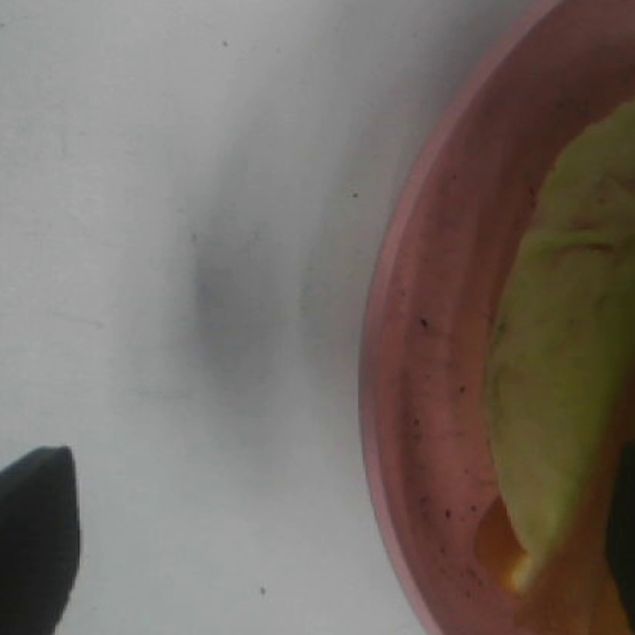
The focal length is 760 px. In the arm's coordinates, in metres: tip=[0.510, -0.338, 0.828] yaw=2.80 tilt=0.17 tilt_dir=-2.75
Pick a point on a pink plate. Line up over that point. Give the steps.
Pink plate: at (618, 22)
Going straight down, the gripper lands at: (303, 354)
Offset right in the picture ≈ 0.067 m
Offset up in the picture ≈ 0.079 m
Picture right, in the arm's axes = (cos(yaw), sin(yaw)) = (cos(2.80), sin(2.80)) = (-0.942, 0.335)
Picture up, in the arm's axes = (-sin(yaw), cos(yaw)) = (-0.335, -0.942)
Move = offset right × picture right + offset up × picture up = 0.067 × (-0.942, 0.335) + 0.079 × (-0.335, -0.942) = (-0.090, -0.052) m
Target = tip + move = (0.510, -0.338) + (-0.090, -0.052) = (0.420, -0.390) m
Length of the move = √((-0.090)² + (-0.052)²) = 0.104 m
Lined up before the move (within 0.02 m)? 0.104 ≥ 0.02, so no
